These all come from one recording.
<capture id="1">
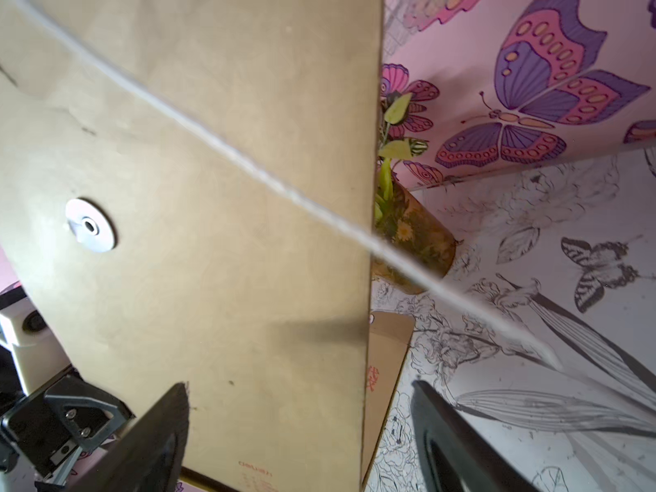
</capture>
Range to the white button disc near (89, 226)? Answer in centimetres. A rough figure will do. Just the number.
13
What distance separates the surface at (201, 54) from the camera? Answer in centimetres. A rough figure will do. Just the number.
8
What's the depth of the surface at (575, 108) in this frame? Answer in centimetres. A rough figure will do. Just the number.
40
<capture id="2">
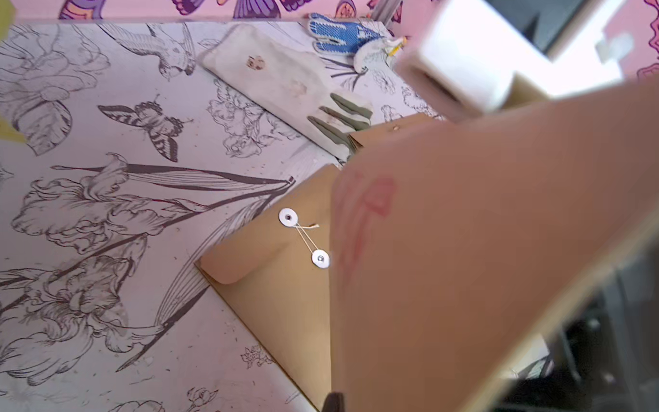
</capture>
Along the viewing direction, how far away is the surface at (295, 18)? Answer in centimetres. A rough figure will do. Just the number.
66
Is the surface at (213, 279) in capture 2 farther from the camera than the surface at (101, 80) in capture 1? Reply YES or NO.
YES
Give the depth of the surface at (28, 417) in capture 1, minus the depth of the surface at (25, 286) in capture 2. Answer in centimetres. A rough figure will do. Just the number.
-8
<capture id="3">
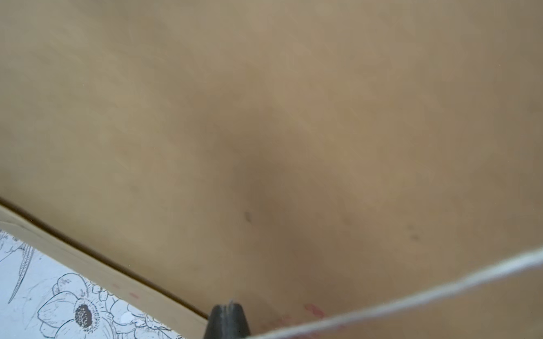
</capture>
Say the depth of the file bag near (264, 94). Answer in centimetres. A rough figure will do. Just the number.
7
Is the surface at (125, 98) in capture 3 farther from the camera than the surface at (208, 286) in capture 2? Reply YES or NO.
NO
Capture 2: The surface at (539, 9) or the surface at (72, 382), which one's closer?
surface at (539, 9)
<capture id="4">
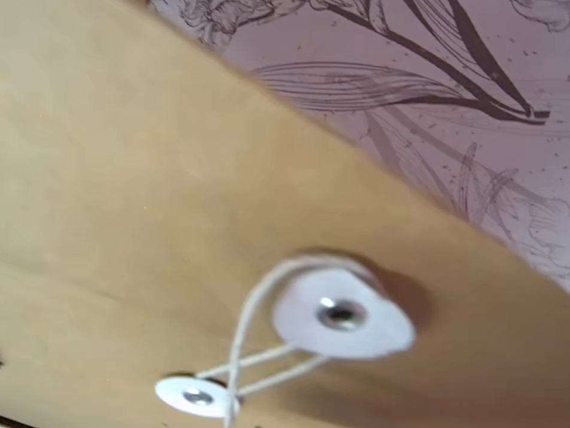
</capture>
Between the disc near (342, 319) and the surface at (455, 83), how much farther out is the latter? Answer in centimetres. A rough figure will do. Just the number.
23
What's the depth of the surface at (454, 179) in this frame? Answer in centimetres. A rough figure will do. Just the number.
30
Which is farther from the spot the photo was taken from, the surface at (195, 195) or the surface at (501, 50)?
surface at (501, 50)
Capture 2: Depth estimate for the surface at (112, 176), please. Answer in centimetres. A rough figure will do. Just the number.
35
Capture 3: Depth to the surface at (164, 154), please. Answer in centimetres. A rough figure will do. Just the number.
8
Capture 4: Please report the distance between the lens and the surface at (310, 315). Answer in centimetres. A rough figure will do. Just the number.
7
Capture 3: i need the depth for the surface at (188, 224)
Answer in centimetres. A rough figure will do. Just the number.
10
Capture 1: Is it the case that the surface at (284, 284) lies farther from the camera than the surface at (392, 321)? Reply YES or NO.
NO
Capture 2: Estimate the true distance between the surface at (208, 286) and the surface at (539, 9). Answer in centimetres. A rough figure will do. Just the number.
33
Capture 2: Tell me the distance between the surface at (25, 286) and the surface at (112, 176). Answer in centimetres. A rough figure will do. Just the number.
12
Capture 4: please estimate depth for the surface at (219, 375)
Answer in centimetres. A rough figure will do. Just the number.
10
